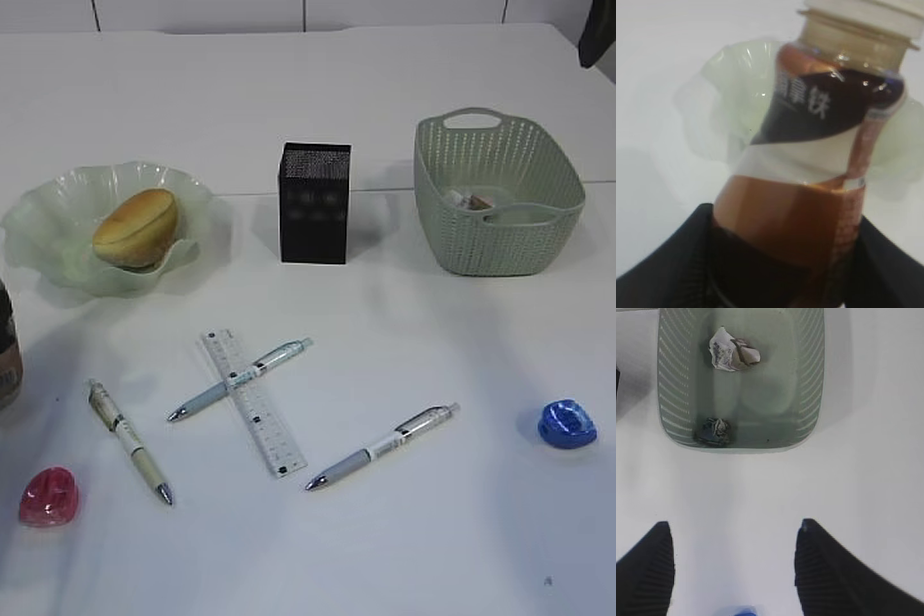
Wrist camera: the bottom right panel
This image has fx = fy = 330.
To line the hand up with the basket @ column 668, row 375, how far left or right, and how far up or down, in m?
Approximately 0.060 m left and 0.007 m up.
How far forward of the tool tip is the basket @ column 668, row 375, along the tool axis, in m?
0.254 m in the pointing direction.
